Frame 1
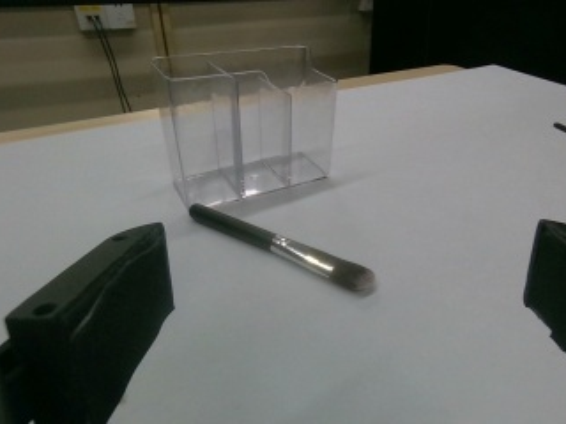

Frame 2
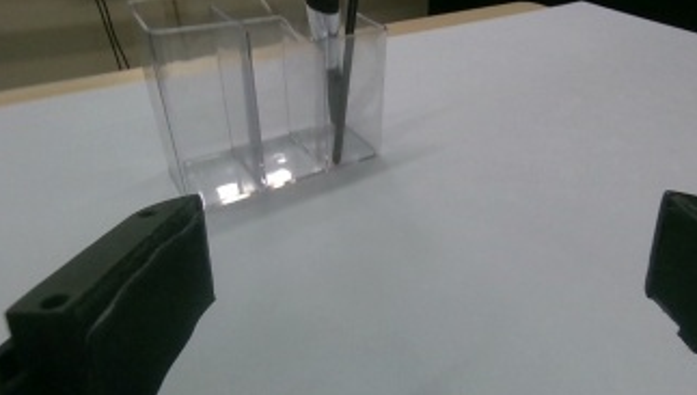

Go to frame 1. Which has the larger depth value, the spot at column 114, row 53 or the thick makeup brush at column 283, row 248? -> The spot at column 114, row 53 is deeper.
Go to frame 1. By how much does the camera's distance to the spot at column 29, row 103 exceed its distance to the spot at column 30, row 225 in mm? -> 980 mm behind.
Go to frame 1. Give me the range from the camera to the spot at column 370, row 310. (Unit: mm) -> Approximately 219 mm.
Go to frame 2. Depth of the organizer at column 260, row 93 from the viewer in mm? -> About 245 mm.
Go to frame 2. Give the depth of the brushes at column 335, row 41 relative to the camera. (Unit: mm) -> That's 251 mm.
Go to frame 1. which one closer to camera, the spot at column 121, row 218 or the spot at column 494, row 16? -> Going with the spot at column 121, row 218.
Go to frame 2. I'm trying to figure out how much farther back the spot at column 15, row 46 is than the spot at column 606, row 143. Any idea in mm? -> 878 mm farther.
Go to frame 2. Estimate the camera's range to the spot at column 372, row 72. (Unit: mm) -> 274 mm from the camera.
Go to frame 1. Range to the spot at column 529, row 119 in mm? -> Around 463 mm.
